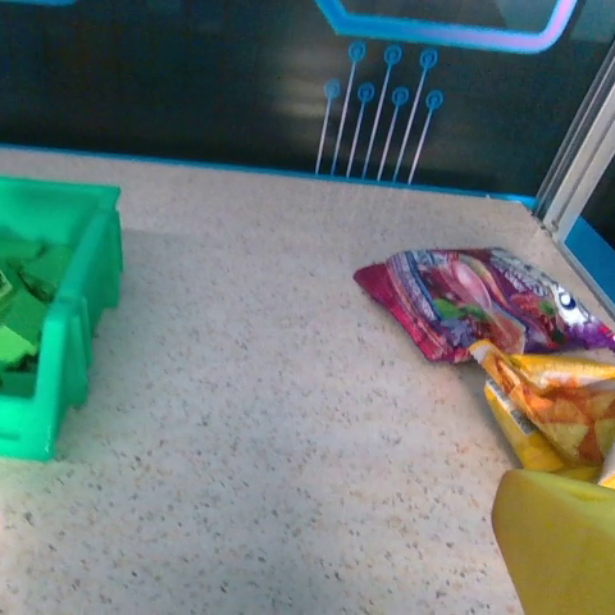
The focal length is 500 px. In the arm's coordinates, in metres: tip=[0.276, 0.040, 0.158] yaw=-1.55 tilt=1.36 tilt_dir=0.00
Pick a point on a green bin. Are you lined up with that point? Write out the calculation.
Green bin: pixel (69, 347)
Where the gripper would land if lowered vertically: below the image
Error right in the image ~ -0.077 m
Error up in the image ~ 0.131 m
Image right, in the arm's axes = (cos(yaw), sin(yaw)) = (cos(-1.55), sin(-1.55)) = (0.021, -1.000)
Image up, in the arm's axes = (-sin(yaw), cos(yaw)) = (1.000, 0.021)
Move = error right * image right + error up * image up = -0.077 * (0.021, -1.000) + 0.131 * (1.000, 0.021) = (0.129, 0.080) m
Target = tip + move = (0.276, 0.040) + (0.129, 0.080) = (0.405, 0.120) m
Distance to move = sqrt(0.129**2 + 0.080**2) = 0.152 m
Lined up (within 0.02 m)? 0.152 >= 0.02, so no
